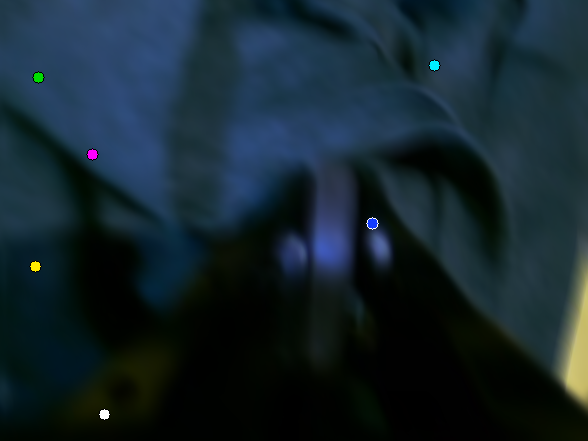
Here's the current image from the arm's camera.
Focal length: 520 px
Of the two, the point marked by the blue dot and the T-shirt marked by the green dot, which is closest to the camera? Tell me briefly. Pretty sure it's the point marked by the blue dot.
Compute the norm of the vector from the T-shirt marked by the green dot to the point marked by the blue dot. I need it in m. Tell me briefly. roughly 0.087 meters
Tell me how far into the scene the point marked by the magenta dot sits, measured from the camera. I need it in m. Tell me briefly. That's 0.121 meters.
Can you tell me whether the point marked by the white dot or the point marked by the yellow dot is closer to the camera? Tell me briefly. The point marked by the white dot is nearer the lens.
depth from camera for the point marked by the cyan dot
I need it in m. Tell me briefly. It's 0.171 meters away.
